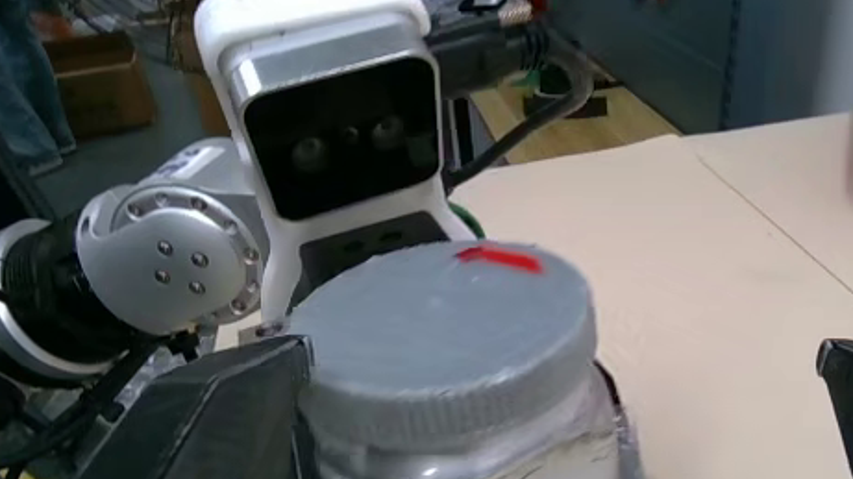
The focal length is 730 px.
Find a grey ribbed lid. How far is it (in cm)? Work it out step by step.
Position in the image: (443, 346)
Edge pixels: (315, 369), (593, 317)
Size in the image = sqrt((593 - 315)^2 + (369 - 317)^2) = 283 px
True size ≈ 4.2 cm
Distance from the camera = focal length * true size / size in the image = 730 * 4.2 / 283 = 10.8 cm
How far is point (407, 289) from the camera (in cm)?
13.0
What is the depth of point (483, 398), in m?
0.10
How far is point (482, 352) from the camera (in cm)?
10.3
